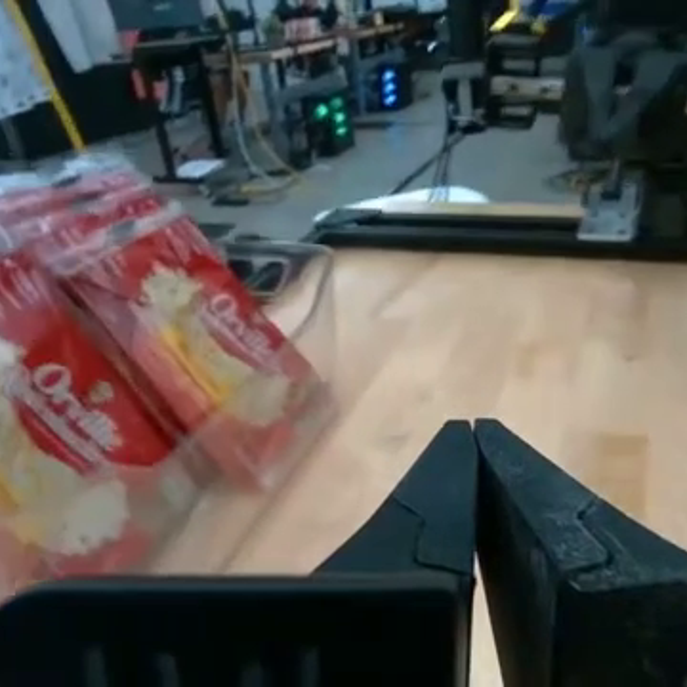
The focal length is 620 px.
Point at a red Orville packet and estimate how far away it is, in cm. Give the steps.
Pixel: (151, 283)
Edges: (91, 209), (287, 448)
Size in the image = sqrt((287 - 91)^2 + (448 - 209)^2) = 309 px
Actual size ≈ 18.0 cm
Depth = focal length * actual size / size in the image = 620 * 18.0 / 309 = 36.1 cm
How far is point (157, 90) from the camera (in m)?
4.64
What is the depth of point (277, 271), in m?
0.62
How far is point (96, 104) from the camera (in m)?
5.18
